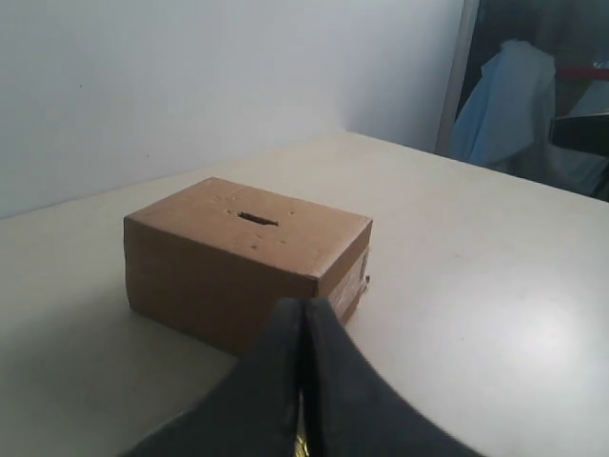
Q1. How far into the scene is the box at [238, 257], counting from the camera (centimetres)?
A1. roughly 37.2 centimetres

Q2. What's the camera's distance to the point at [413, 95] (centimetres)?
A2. roughly 133.1 centimetres

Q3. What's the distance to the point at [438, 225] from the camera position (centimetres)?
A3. roughly 68.6 centimetres

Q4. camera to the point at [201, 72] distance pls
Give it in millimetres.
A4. roughly 765 millimetres

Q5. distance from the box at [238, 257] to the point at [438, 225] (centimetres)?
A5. roughly 40.1 centimetres

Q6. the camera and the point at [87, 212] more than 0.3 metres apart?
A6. yep

